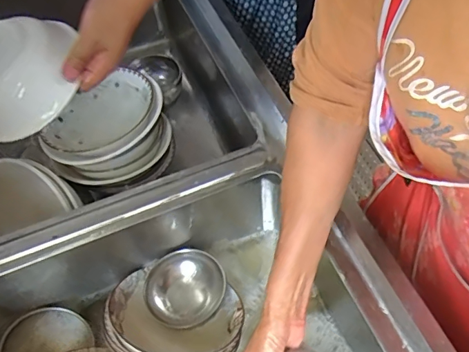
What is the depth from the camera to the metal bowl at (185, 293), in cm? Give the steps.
Opposite edges: (144, 288), (226, 288)
Actual span parallel to the image plane ≈ 11.4 cm
Apparent span = 226 − 144 = 82 px
Focal length ≈ 440 px
Depth = focal length × actual span ÷ apparent span = 440 × 11.4 ÷ 82 = 61.2 cm
